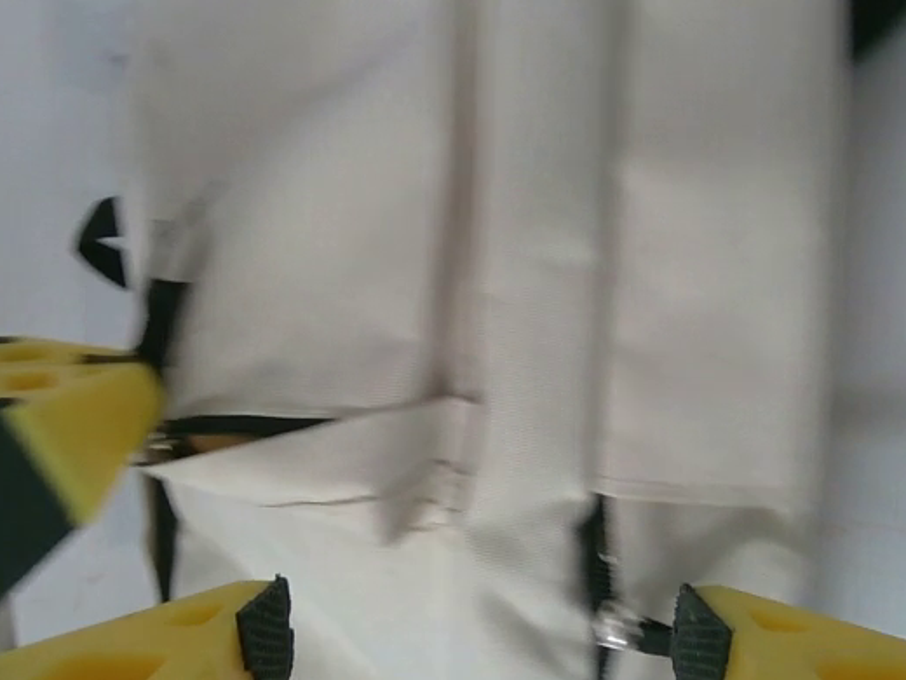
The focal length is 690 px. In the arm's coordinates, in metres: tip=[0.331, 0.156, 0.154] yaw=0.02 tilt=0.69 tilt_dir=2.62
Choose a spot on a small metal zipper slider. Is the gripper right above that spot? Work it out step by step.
Small metal zipper slider: pixel (617, 625)
Going straight down, the gripper lands at: (689, 474)
Error right in the picture ≈ -0.012 m
Error up in the picture ≈ -0.038 m
Picture right, in the arm's axes = (cos(yaw), sin(yaw)) = (cos(0.02), sin(0.02)) = (1.000, 0.020)
Picture up, in the arm's axes = (-sin(yaw), cos(yaw)) = (-0.020, 1.000)
Move = error right × picture right + error up × picture up = -0.012 × (1.000, 0.020) + (-0.038) × (-0.020, 1.000) = (-0.011, -0.038) m
Target = tip + move = (0.331, 0.156) + (-0.011, -0.038) = (0.320, 0.118) m
Length of the move = √((-0.011)² + (-0.038)²) = 0.040 m
Lined up (within 0.02 m)? 0.040 ≥ 0.02, so no
